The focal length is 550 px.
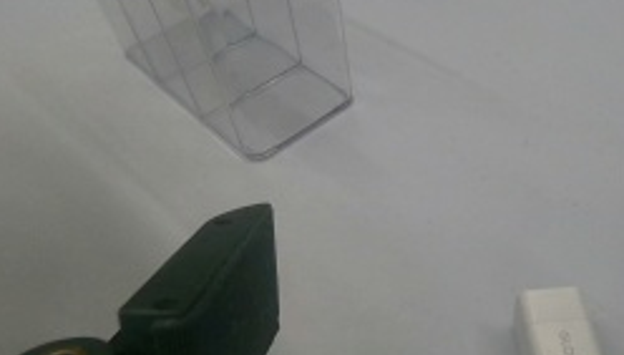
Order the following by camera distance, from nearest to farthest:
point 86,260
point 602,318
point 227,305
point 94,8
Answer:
point 227,305, point 602,318, point 86,260, point 94,8

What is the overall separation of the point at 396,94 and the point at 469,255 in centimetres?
9.9

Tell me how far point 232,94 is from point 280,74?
0.84 inches

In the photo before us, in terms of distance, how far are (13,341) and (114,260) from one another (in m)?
0.040

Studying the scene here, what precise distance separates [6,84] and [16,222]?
106mm

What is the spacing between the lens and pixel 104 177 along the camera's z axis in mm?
251

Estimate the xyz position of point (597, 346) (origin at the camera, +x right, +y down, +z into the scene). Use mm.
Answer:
(79, 47, 139)

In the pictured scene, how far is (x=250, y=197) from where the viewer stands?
0.229 metres

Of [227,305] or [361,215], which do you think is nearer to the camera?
[227,305]

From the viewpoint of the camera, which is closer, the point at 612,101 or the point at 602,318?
the point at 602,318

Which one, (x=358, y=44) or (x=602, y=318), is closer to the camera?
(x=602, y=318)

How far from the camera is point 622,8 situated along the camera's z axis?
28.3 centimetres

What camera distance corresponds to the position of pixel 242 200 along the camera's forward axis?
228 mm

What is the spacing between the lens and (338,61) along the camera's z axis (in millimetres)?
244

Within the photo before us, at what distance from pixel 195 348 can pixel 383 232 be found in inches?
5.66

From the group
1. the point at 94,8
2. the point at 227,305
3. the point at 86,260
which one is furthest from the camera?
the point at 94,8

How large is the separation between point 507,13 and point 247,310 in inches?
10.48

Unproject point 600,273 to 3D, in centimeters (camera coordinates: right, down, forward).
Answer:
(10.0, 3.3, 17.6)

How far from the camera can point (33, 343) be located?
0.198m

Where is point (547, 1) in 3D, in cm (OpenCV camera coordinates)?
(13.4, -10.1, 29.9)

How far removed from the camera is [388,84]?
0.267 meters

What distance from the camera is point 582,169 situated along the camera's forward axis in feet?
0.689

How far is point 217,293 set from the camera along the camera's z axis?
0.239ft
